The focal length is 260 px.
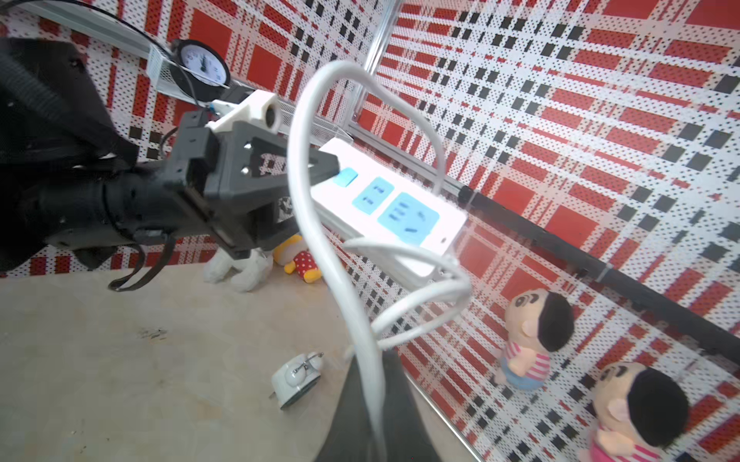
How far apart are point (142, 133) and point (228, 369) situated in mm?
465

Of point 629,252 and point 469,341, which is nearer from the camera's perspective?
point 629,252

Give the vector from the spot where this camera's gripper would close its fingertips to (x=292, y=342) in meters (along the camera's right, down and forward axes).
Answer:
(-0.186, 0.198, 0.505)

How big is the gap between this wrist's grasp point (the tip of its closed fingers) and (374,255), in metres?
0.086

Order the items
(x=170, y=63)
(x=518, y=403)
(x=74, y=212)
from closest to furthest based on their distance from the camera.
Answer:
(x=74, y=212) → (x=170, y=63) → (x=518, y=403)

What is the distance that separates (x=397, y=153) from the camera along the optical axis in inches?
27.71

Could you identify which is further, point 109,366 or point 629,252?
point 629,252

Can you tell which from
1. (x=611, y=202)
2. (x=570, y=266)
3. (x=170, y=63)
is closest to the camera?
(x=170, y=63)

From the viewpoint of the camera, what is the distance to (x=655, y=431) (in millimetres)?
352

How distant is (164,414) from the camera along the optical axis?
386mm

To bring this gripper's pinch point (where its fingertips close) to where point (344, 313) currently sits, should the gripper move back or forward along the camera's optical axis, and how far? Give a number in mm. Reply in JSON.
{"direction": "back", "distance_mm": 23}

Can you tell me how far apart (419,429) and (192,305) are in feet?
2.136

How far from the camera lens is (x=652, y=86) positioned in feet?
1.404

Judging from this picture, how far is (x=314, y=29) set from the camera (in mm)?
642

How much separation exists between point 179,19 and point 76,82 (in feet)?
1.474

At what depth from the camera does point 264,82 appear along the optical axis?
2.030ft

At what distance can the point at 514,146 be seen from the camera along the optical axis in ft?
1.817

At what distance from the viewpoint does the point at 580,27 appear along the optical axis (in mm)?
488

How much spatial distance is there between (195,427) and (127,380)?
12.9cm

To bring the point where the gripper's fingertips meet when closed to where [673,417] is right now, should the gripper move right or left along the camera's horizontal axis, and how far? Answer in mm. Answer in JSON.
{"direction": "right", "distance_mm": 405}

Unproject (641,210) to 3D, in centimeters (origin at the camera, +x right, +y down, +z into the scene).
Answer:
(45.2, -2.7, 43.5)

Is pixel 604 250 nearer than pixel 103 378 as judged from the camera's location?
No

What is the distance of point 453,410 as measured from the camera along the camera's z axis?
0.651 m

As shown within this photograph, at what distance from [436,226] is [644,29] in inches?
22.85

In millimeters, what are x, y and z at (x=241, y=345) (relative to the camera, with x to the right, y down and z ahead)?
(-271, 228, 534)

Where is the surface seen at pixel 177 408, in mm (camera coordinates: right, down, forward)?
(-301, 261, 399)

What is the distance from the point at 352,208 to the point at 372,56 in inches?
29.63
